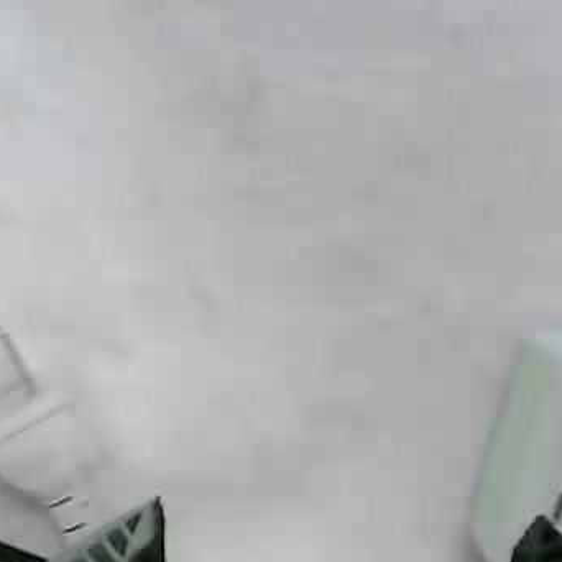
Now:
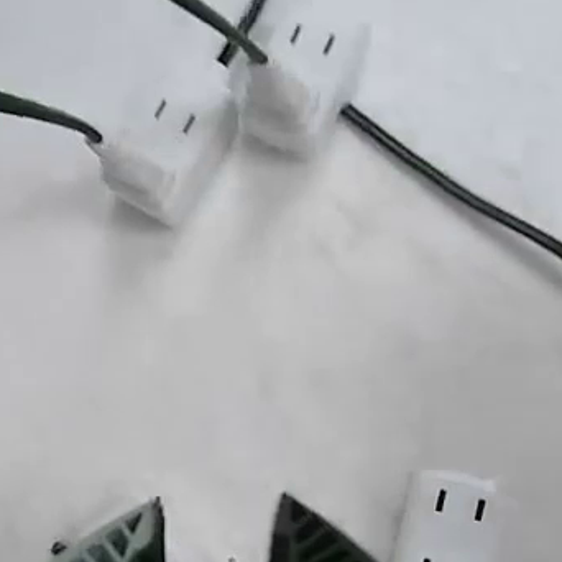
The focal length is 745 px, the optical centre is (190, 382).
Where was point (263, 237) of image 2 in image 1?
out of view
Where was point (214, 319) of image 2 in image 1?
out of view
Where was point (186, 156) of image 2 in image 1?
out of view
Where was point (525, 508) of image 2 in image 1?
[436, 238]
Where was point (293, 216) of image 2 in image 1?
out of view
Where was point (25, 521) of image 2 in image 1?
out of view
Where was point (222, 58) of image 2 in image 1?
out of view
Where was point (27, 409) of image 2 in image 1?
out of view
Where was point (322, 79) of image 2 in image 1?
out of view
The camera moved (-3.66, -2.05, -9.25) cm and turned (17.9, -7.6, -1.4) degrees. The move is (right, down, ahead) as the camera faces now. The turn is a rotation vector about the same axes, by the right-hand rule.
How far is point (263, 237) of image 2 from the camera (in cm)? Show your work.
Match in image 1: out of view, so can't triangulate
Depth ≈ 23.4 cm
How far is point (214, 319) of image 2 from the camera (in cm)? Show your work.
Match in image 1: out of view, so can't triangulate
Depth ≈ 23.9 cm
